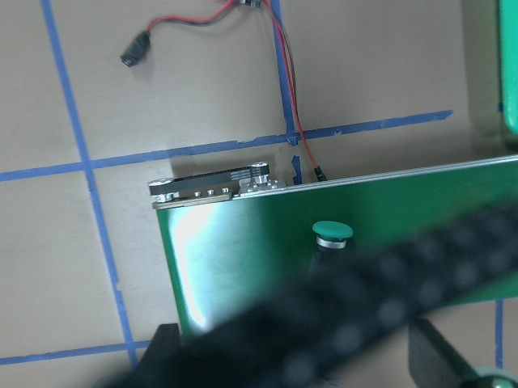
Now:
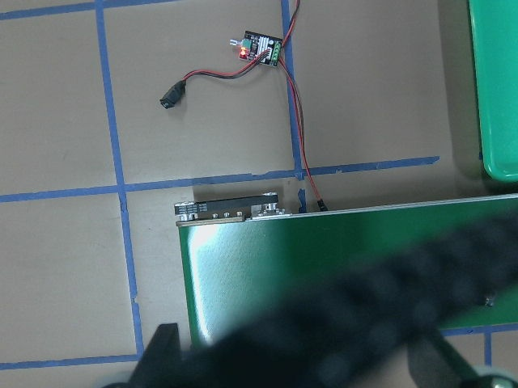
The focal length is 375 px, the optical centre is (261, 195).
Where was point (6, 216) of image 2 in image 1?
out of view
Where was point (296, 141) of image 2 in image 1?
[287, 99]
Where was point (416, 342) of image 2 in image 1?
on the gripper
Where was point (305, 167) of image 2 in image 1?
[299, 130]
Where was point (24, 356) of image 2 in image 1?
[3, 352]
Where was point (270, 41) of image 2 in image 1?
out of view
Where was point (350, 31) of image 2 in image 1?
out of view
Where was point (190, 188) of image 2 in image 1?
[167, 161]
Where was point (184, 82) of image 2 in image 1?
[147, 32]
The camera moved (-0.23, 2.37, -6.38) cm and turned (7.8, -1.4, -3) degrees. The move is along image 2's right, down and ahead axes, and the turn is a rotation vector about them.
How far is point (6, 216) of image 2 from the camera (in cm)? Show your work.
In image 1: out of view, so can't triangulate
Estimated depth ≈ 50.9 cm
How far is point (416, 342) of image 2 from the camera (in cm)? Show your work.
In image 1: it moves with the camera, so can't triangulate
Estimated depth ≈ 13.8 cm
